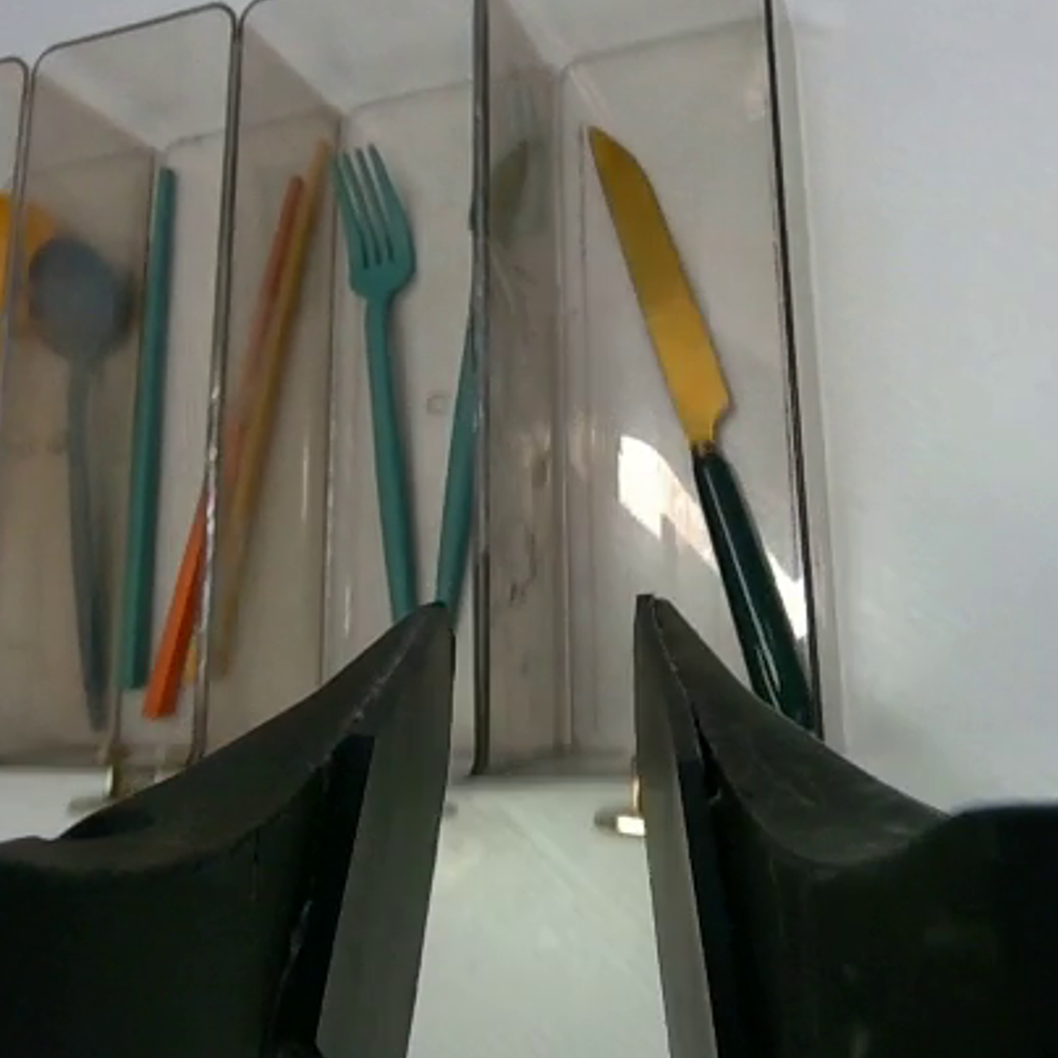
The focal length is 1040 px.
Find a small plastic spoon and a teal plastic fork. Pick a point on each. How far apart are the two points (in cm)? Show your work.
Small plastic spoon: pixel (77, 297), depth ≈ 34.1 cm
Teal plastic fork: pixel (373, 213), depth ≈ 34.5 cm
Gap in the image plane ≈ 10.2 cm
Depth gap = 34.5 - 34.1 = 0.4 cm
Straight-line distance = √(gap in the image plane² + depth gap²) = √(10.2² + 0.4²) = 10.2 cm
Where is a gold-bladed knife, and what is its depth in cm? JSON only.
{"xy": [674, 323], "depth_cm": 30.4}
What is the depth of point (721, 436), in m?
0.300
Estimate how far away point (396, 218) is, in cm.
34.3
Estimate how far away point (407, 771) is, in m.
0.104
